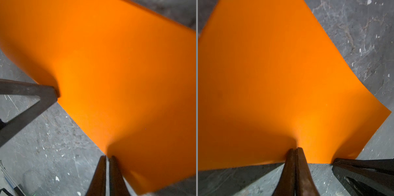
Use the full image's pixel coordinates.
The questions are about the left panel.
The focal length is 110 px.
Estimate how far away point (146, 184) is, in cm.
8.0
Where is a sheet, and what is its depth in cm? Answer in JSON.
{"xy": [145, 85], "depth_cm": 6.3}
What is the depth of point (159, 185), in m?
0.075
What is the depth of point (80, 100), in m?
0.099
